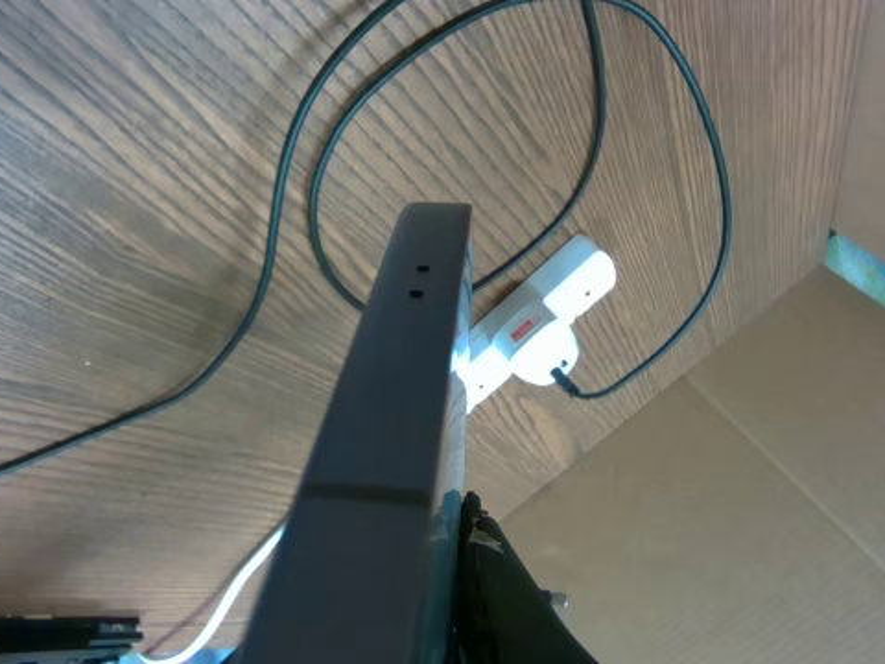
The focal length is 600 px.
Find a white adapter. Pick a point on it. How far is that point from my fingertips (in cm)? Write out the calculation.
Where the fingertips would meet: at (410, 544), depth: about 9.5 cm
White adapter: at (522, 342), depth: about 41.5 cm
Ahead = object depth - fingertip depth = 41.5 - 9.5 = 32.0 cm
Right of the fingertips: about 7.4 cm
Down from the fingertips: about -2.7 cm
Distance = sqrt(ahead^2 + right^2 + down^2) = sqrt(32.0^2 + 7.4^2 + (-2.7)^2) = 33.0 cm
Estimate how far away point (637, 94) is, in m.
0.372
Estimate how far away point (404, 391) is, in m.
0.078
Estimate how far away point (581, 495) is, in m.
0.764
